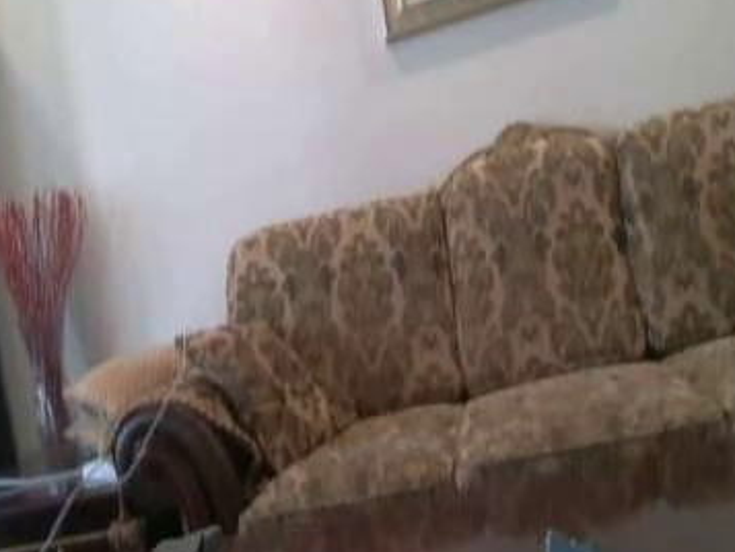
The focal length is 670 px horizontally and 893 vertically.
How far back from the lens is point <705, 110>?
Approximately 1957mm
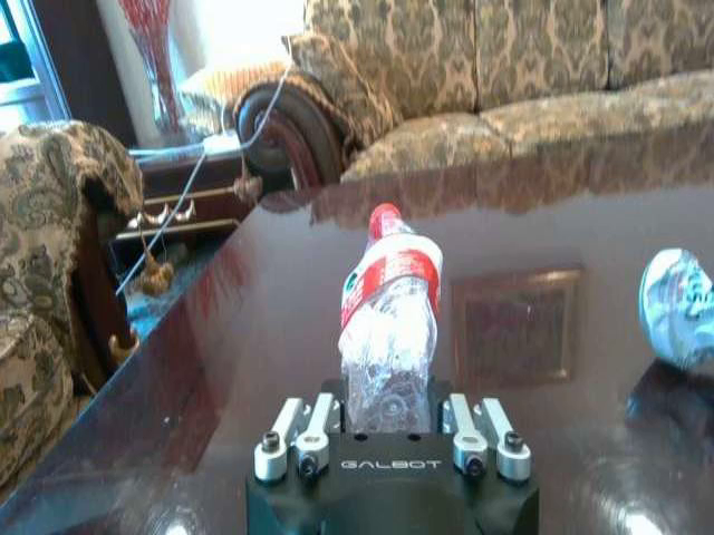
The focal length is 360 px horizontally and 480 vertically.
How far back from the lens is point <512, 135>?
Approximately 1104mm
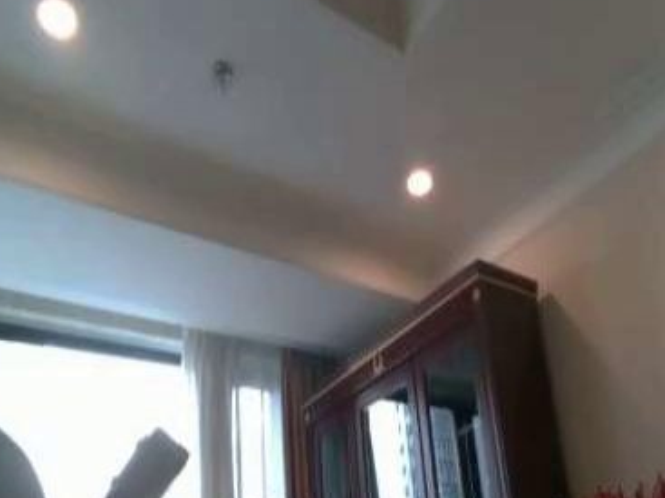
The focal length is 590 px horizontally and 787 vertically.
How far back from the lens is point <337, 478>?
Approximately 3207mm
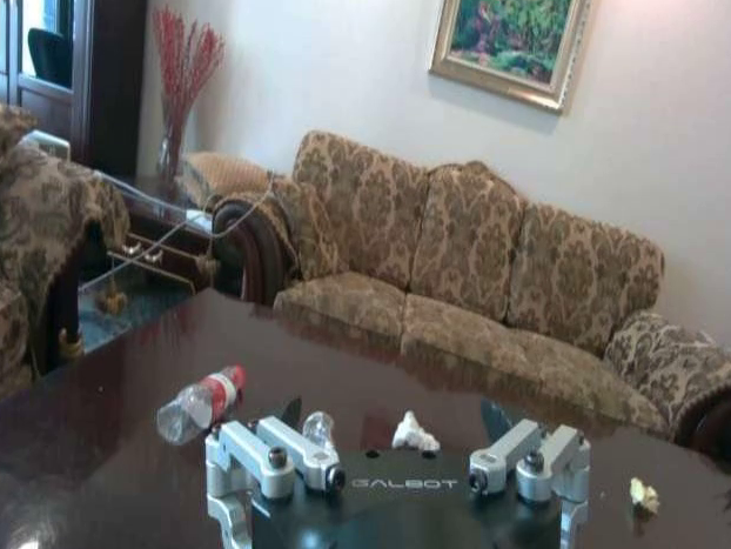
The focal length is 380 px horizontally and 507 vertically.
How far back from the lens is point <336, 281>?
Approximately 1729mm
